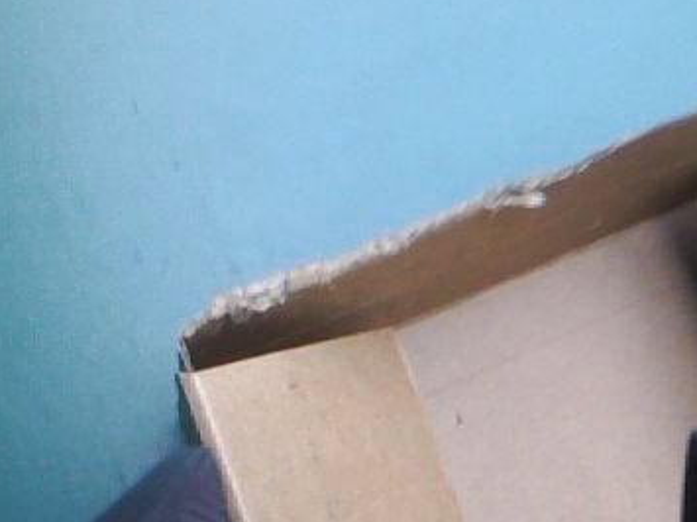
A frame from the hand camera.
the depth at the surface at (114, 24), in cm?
About 37.1 cm.
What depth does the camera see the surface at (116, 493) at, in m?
It's roughly 0.340 m from the lens.
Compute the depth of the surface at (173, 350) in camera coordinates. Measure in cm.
Roughly 35.2 cm.
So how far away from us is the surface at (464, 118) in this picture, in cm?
The camera is 38.4 cm from the surface at (464, 118).
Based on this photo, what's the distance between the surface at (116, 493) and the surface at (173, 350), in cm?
The distance is about 5.1 cm.
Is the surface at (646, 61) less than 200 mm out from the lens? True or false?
false
